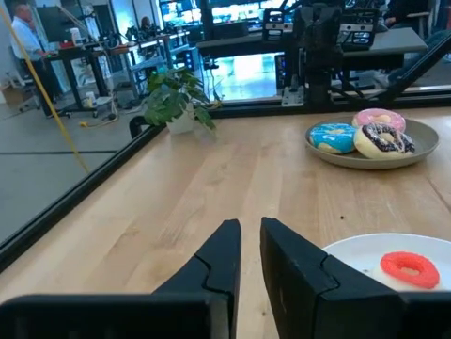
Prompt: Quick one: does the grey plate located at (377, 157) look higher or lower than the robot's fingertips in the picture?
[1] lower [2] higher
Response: 2

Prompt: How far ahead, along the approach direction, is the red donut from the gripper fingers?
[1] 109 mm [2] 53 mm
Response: 1

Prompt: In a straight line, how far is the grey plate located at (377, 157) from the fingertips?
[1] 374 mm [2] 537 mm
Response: 1

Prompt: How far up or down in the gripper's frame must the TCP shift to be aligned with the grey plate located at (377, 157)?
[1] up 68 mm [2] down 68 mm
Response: 2

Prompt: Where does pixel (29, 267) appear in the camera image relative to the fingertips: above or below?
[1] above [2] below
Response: 2

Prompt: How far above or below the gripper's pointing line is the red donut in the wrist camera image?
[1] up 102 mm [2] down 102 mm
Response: 2

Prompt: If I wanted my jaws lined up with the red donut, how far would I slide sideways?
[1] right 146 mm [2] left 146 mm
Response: 1

